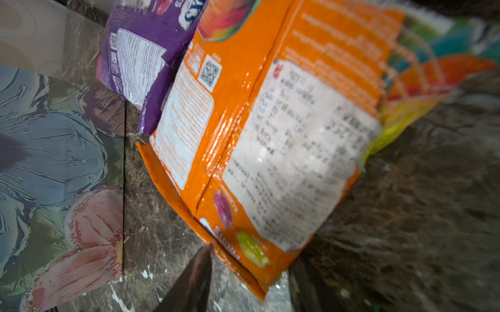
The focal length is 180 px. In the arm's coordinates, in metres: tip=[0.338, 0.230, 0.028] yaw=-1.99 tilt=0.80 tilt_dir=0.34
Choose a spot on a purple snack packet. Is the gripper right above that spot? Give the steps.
Purple snack packet: pixel (148, 37)
Spot straight below the gripper: (247, 254)
Gap right in the image ≈ -0.077 m
Gap up in the image ≈ 0.136 m
Image right, in the arm's axes = (cos(yaw), sin(yaw)) = (cos(-1.99), sin(-1.99)) = (-0.407, -0.913)
Image up, in the arm's axes = (-sin(yaw), cos(yaw)) = (0.913, -0.407)
Move = gap right · image right + gap up · image up = -0.077 · (-0.407, -0.913) + 0.136 · (0.913, -0.407) = (0.156, 0.015) m
Target = tip + move = (0.338, 0.230) + (0.156, 0.015) = (0.494, 0.245) m
Length of the move = √(0.156² + 0.015²) = 0.157 m
Lined up (within 0.02 m)? 0.157 ≥ 0.02, so no
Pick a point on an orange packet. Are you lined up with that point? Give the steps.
Orange packet: pixel (268, 128)
Spot straight below the gripper: (247, 254)
Gap right in the image ≈ 0.025 m
Gap up in the image ≈ 0.058 m
Image right, in the arm's axes = (cos(yaw), sin(yaw)) = (cos(-1.99), sin(-1.99)) = (-0.407, -0.913)
Image up, in the arm's axes = (-sin(yaw), cos(yaw)) = (0.913, -0.407)
Move = gap right · image right + gap up · image up = 0.025 · (-0.407, -0.913) + 0.058 · (0.913, -0.407) = (0.043, -0.046) m
Target = tip + move = (0.338, 0.230) + (0.043, -0.046) = (0.381, 0.184) m
Length of the move = √(0.043² + (-0.046)²) = 0.063 m
Lined up (within 0.02 m)? 0.063 ≥ 0.02, so no
